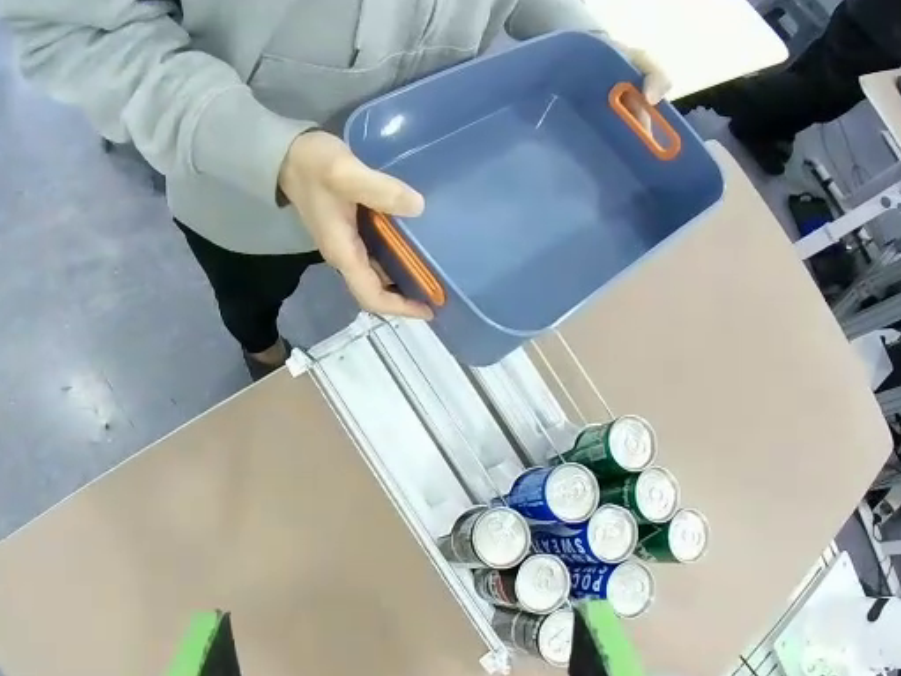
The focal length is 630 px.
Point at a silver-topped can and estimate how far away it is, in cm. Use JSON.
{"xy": [552, 495], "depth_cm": 52.3}
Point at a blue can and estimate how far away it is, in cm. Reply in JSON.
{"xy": [626, 586], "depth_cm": 52.0}
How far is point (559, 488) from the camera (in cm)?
52.6
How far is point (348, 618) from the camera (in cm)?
59.8
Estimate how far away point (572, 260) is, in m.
0.501
